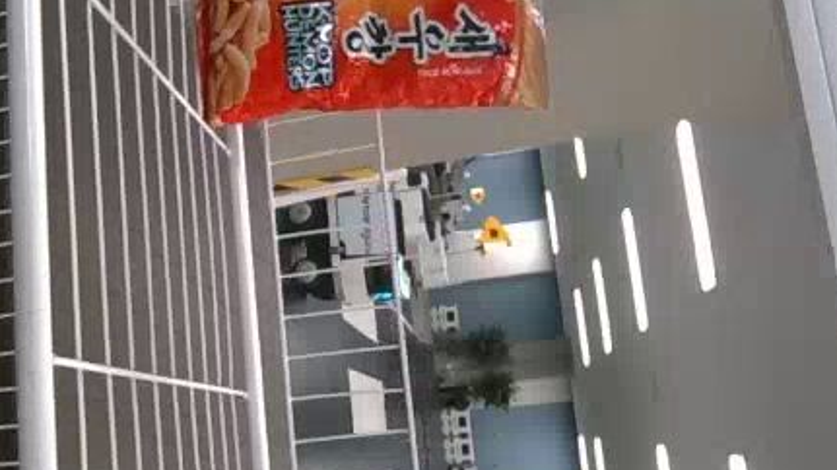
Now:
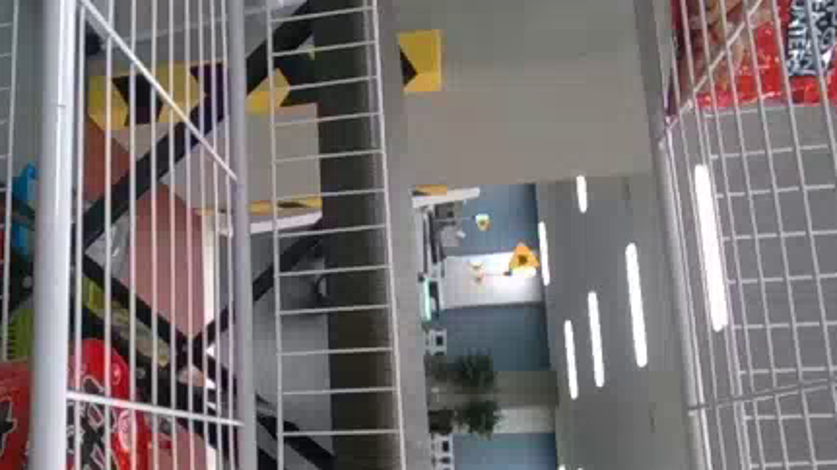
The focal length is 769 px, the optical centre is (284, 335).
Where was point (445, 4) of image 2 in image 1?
out of view
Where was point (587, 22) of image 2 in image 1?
out of view
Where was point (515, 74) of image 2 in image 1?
hidden
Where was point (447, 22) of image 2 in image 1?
out of view
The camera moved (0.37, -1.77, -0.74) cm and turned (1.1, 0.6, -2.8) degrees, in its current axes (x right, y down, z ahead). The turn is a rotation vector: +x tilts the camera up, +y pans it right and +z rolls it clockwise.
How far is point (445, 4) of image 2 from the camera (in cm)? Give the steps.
Same point in image 1: out of view, so can't triangulate
Estimated depth ≈ 157.7 cm
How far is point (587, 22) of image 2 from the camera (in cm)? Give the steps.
Same point in image 1: out of view, so can't triangulate
Estimated depth ≈ 150.4 cm
